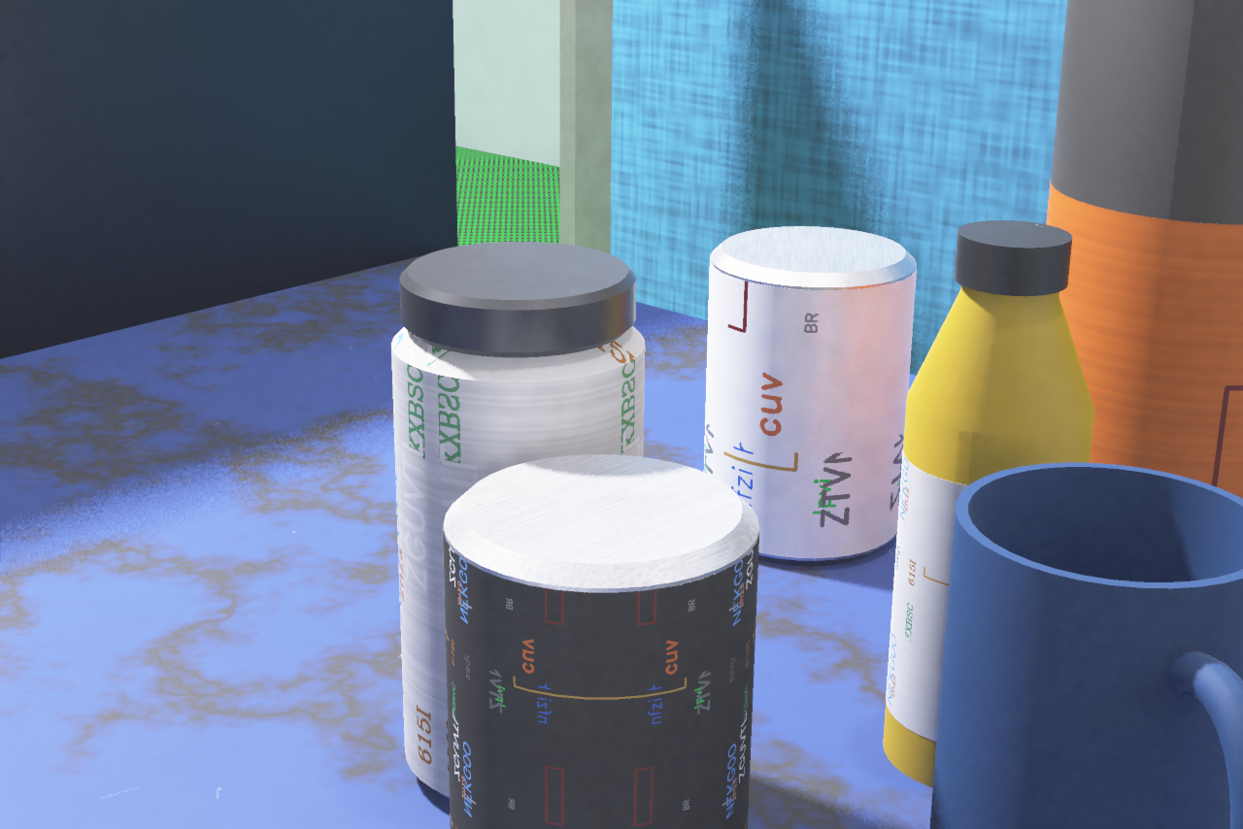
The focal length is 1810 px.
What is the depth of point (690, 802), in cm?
41.7
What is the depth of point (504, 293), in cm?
45.3
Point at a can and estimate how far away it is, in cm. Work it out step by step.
Location: (810, 386)
Opposite edges: (798, 565), (815, 226)
Apparent size = √((815 - 798)² + (565 - 226)²) = 339 px
Actual size ≈ 12.6 cm
Depth = focal length × actual size / apparent size = 1810 × 12.6 / 339 = 67.3 cm
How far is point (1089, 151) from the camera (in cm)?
52.0
